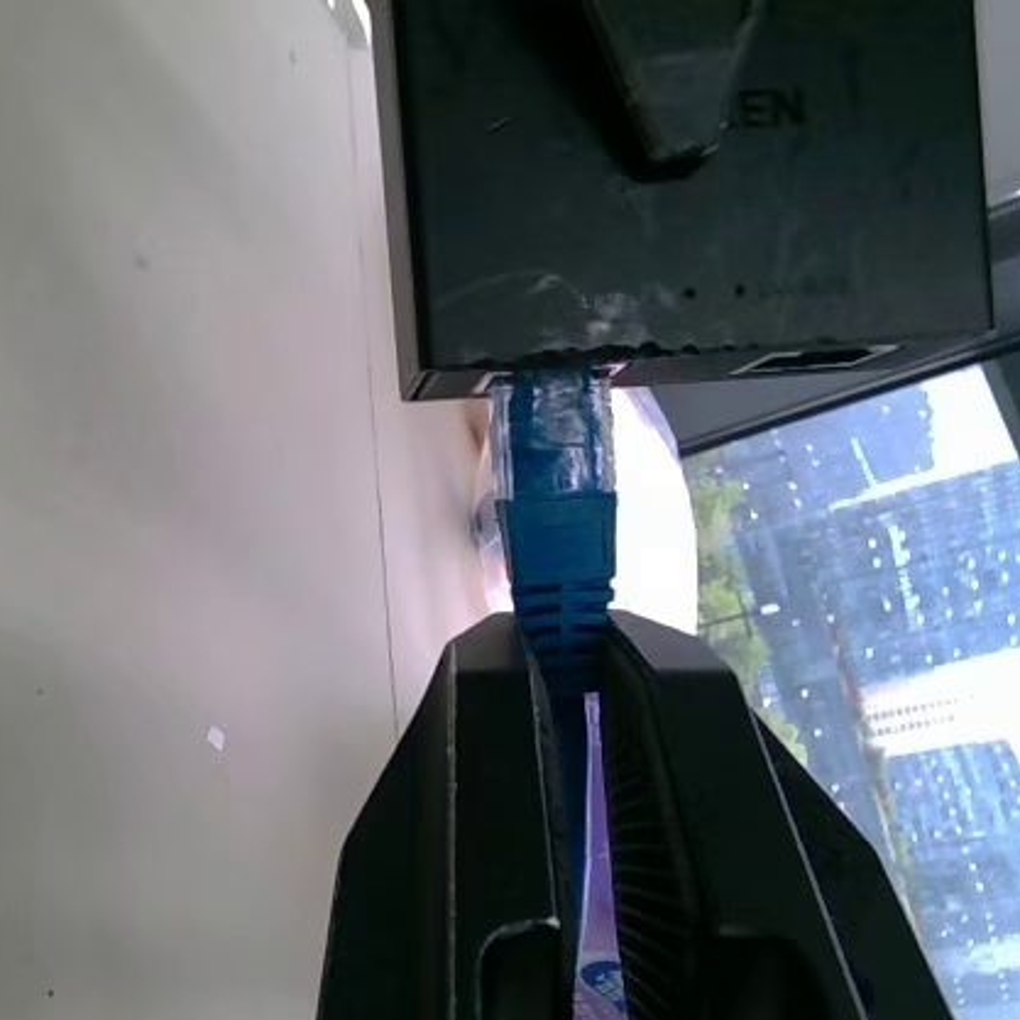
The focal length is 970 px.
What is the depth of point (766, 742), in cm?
7.5
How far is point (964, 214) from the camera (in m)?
0.079
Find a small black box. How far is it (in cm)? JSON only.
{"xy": [823, 245], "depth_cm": 7.6}
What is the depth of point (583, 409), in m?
0.082
